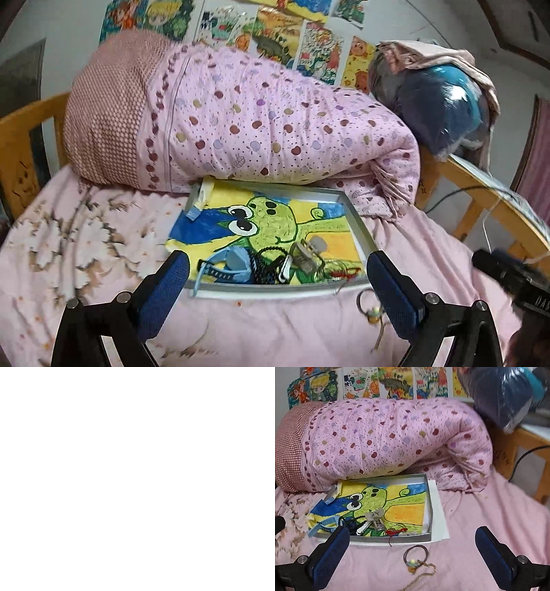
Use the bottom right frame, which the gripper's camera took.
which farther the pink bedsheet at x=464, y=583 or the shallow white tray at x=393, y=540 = the shallow white tray
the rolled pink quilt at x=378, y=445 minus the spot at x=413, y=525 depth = 6.8cm
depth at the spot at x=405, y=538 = 32.6cm
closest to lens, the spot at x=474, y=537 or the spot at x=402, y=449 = the spot at x=474, y=537
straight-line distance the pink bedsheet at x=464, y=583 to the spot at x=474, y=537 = 11.7cm
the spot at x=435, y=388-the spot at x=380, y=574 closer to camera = the spot at x=380, y=574
